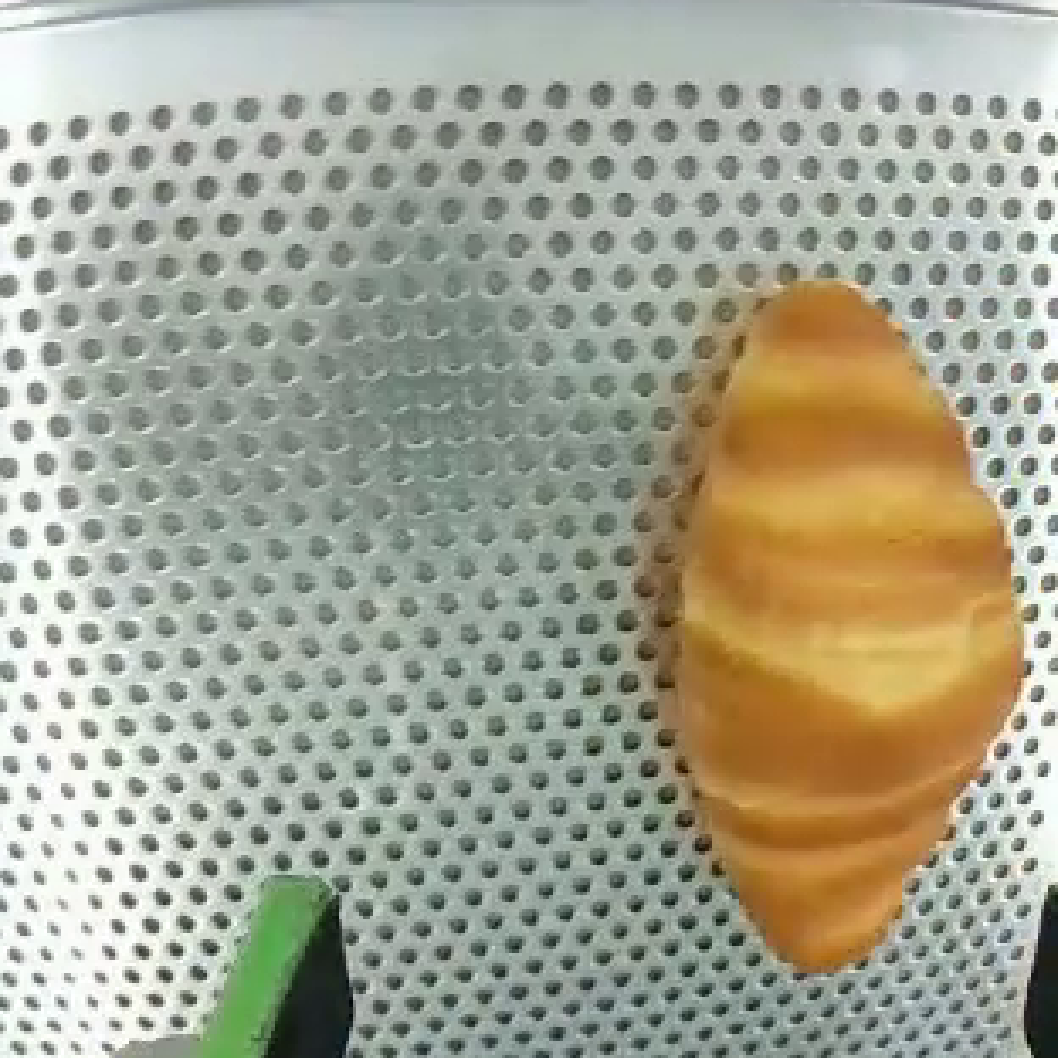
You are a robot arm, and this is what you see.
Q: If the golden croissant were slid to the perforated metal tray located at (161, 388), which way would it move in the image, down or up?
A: up
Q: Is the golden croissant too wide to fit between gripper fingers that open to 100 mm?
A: nope
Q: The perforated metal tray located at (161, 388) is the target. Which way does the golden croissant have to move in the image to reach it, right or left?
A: left
